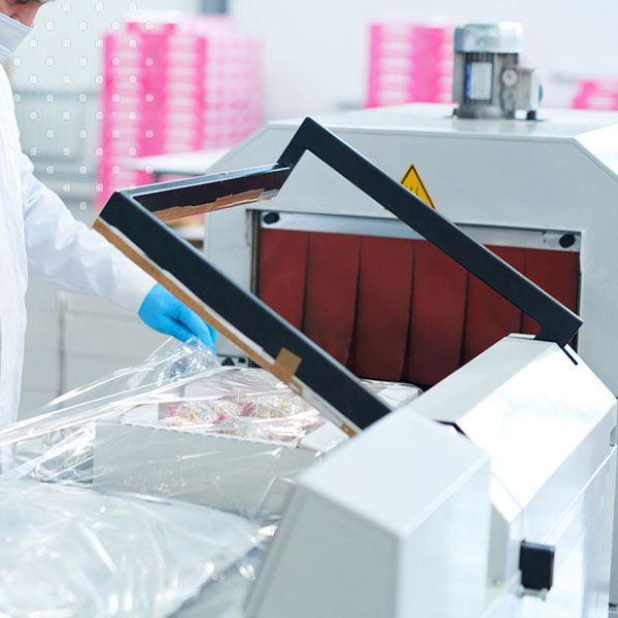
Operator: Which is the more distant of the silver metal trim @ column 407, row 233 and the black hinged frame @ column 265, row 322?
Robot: silver metal trim
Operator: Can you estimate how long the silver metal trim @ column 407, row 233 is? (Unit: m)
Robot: 0.54
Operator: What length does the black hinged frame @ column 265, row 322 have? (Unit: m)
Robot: 0.60
